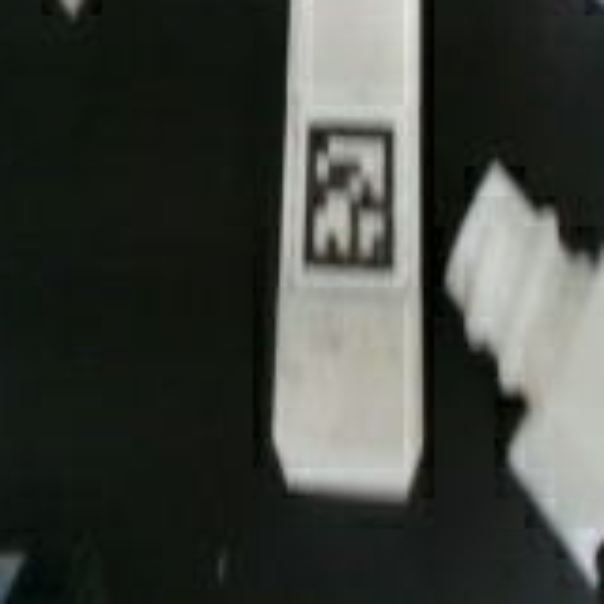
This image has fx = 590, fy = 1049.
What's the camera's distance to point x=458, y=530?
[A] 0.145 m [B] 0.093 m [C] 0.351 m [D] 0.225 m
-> [A] 0.145 m
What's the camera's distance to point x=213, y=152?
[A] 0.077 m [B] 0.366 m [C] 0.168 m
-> [C] 0.168 m
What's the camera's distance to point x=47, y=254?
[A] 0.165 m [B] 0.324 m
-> [A] 0.165 m
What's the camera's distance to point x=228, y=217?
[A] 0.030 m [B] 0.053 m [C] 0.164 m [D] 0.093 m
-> [C] 0.164 m
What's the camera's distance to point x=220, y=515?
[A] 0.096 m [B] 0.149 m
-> [B] 0.149 m
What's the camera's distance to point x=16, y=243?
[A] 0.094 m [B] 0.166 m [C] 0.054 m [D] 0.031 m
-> [B] 0.166 m
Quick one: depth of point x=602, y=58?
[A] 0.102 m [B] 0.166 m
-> [B] 0.166 m
